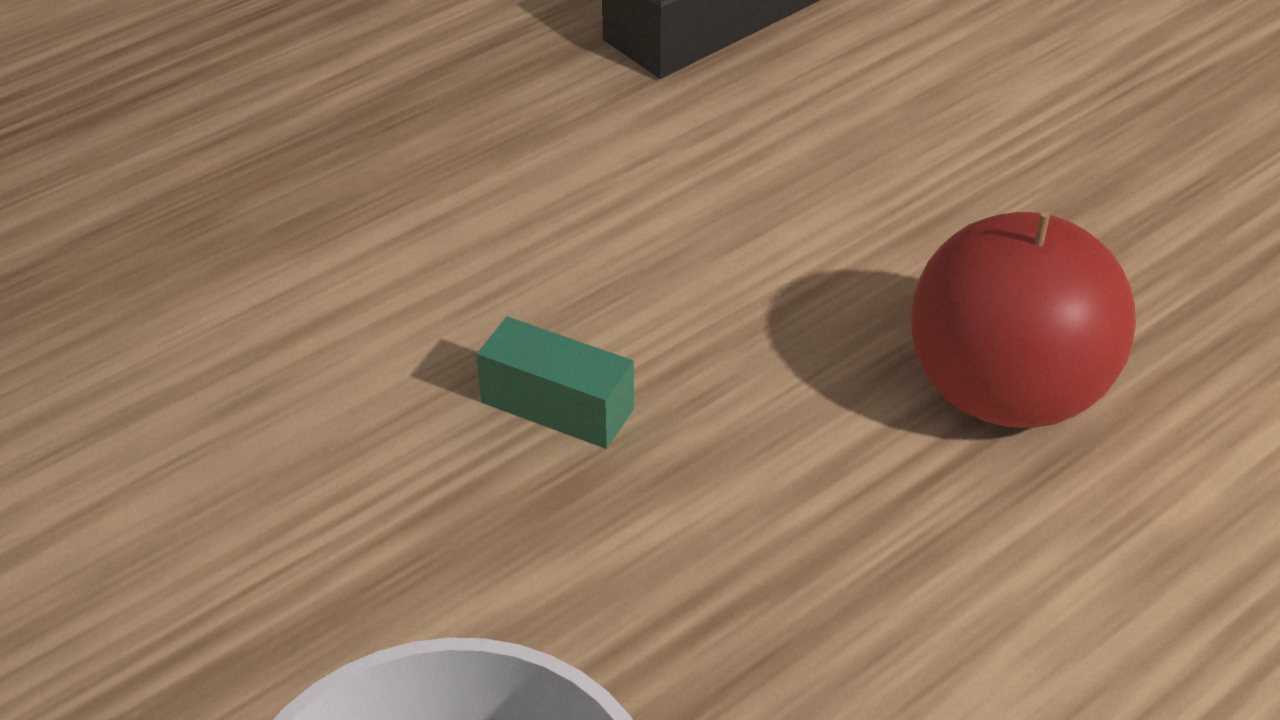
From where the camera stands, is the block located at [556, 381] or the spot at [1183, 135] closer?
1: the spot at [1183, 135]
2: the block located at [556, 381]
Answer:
2
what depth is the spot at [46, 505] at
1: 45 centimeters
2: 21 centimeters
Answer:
1
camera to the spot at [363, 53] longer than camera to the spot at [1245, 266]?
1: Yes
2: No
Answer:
1
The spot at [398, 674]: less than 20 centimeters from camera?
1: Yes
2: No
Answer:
2
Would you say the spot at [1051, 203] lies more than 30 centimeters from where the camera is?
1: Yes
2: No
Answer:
1
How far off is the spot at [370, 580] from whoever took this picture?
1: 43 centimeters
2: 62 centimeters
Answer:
1
